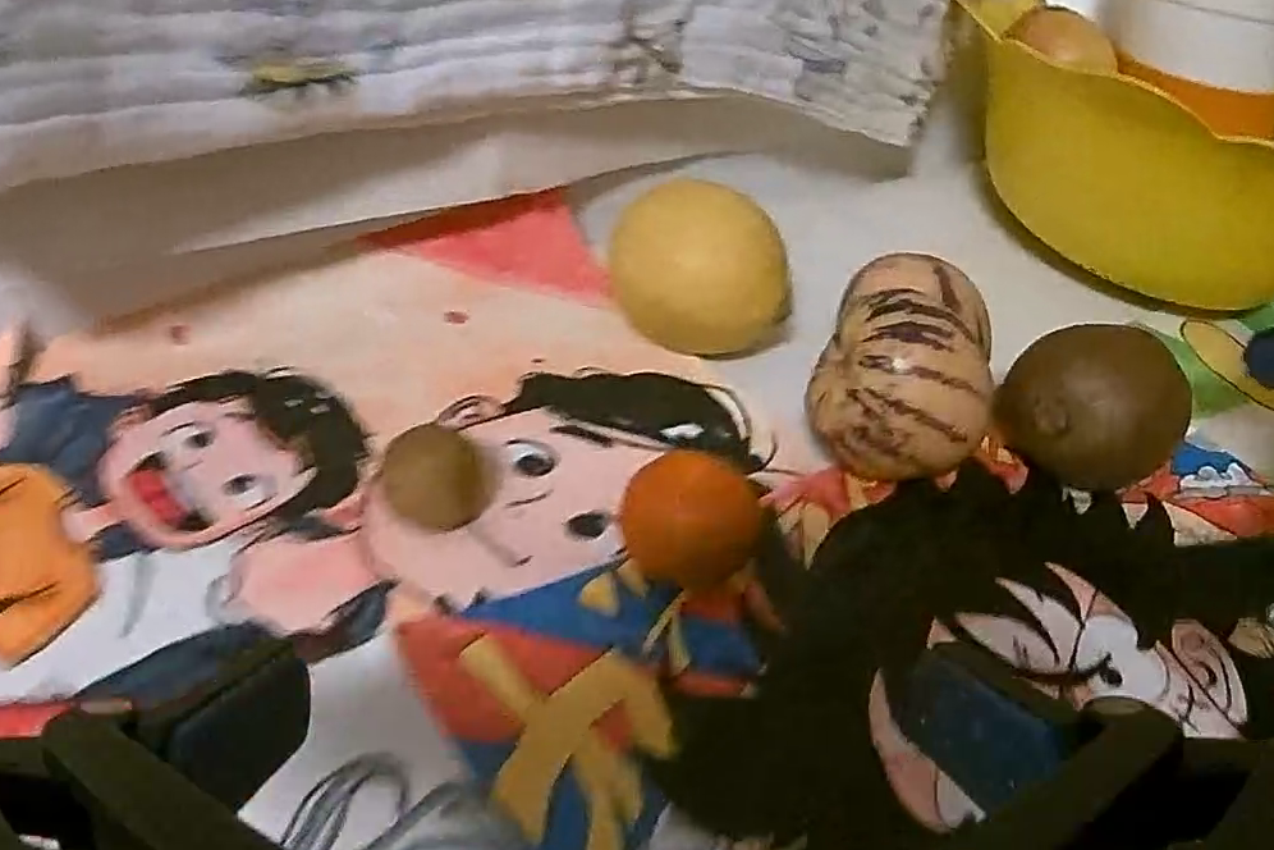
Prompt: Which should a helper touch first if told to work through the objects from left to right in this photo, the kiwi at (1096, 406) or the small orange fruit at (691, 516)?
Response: The small orange fruit.

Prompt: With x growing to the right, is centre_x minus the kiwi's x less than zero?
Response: Yes.

